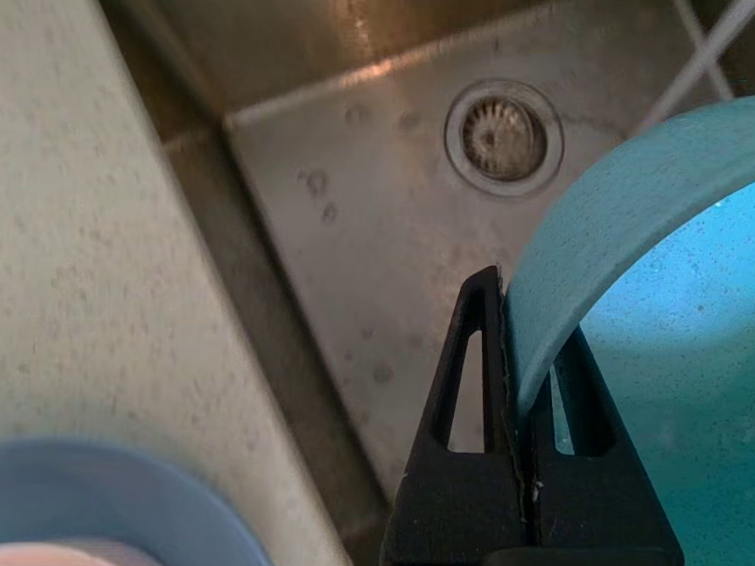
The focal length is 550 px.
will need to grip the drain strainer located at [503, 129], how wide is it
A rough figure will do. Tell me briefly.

My estimate is 113 mm.

